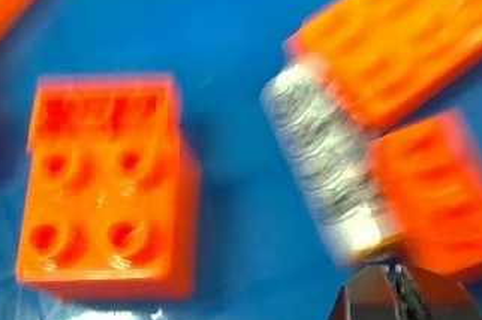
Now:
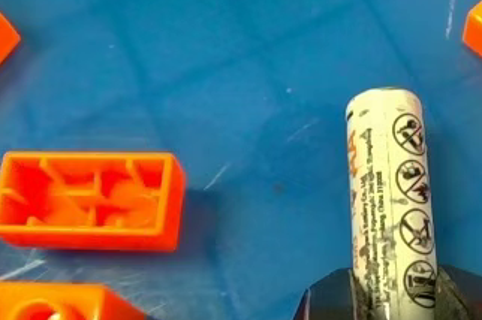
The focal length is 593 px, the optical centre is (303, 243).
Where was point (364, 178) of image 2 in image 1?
moved
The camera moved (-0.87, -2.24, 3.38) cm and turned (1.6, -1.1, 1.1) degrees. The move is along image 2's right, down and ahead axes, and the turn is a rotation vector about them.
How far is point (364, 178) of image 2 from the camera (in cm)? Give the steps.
Match in image 1: it moved, so can't triangulate
Depth ≈ 10.6 cm
